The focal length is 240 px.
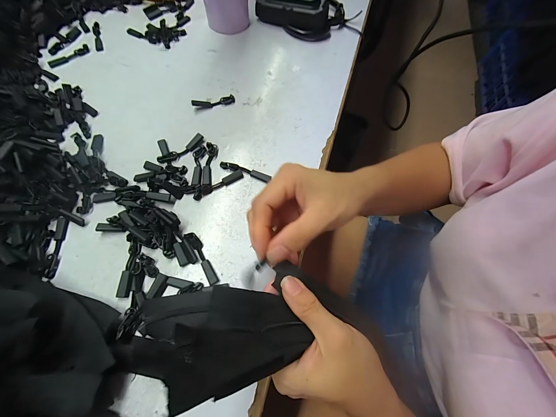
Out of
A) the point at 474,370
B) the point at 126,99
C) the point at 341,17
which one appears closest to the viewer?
the point at 474,370

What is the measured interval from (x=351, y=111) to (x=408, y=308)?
0.504 meters

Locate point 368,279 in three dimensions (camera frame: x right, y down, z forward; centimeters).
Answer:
(13.3, 10.4, 35.6)

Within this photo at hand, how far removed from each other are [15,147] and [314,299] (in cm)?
33.3

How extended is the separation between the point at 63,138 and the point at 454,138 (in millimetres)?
460

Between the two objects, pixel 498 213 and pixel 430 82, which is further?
pixel 430 82

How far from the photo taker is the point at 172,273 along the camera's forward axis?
0.759 ft

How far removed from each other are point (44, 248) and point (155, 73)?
0.255 meters

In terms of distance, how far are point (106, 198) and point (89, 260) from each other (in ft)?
0.214

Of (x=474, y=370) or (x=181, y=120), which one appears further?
(x=181, y=120)

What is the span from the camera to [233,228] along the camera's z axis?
25.2cm

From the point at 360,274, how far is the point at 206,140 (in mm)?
289

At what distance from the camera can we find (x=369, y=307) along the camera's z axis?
0.336 m

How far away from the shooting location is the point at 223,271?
0.235 metres

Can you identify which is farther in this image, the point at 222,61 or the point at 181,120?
the point at 222,61

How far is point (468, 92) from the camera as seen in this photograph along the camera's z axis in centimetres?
150.5

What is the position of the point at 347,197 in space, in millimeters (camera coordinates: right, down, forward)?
(56, -9, 196)

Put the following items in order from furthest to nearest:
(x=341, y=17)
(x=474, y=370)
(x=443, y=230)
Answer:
1. (x=341, y=17)
2. (x=443, y=230)
3. (x=474, y=370)

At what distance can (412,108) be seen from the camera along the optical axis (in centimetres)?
159.5

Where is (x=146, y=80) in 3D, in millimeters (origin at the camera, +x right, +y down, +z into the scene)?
(-179, -175, 330)

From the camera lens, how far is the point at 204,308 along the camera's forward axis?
15.5 cm

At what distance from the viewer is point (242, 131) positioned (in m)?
0.299

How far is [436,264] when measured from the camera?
23.2 cm
